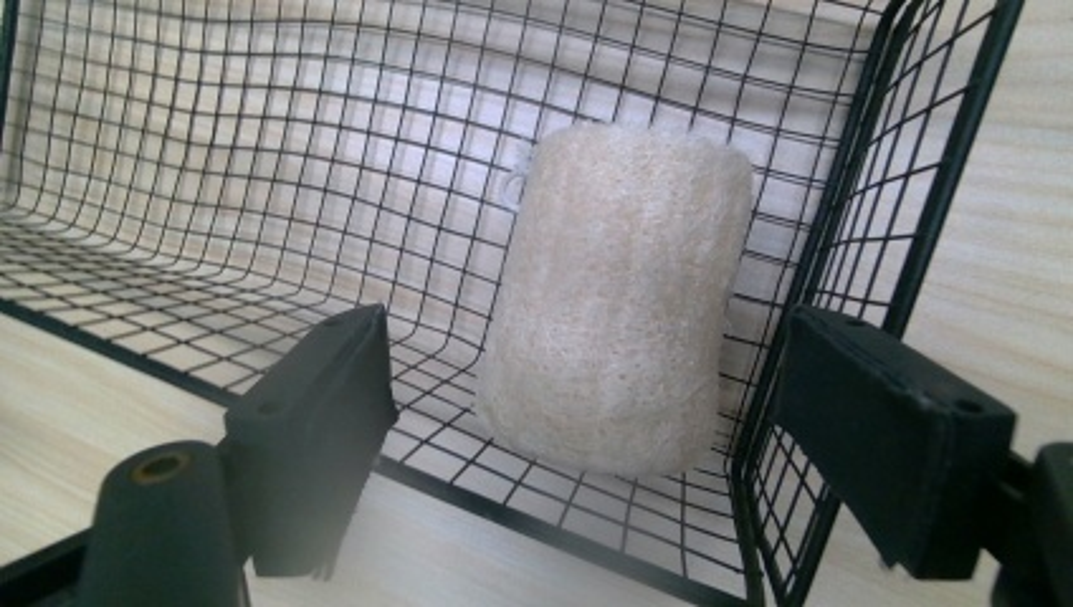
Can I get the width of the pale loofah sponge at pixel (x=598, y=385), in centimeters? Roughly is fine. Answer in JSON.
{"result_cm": 5}
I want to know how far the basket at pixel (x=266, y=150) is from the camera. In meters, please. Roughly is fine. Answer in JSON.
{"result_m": 0.22}
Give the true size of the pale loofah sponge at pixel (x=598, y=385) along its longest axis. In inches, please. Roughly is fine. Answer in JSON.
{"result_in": 3}
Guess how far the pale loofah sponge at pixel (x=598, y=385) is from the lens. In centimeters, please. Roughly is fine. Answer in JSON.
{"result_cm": 12}
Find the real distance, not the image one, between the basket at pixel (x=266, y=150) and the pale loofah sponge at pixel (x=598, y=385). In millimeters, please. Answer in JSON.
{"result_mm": 177}
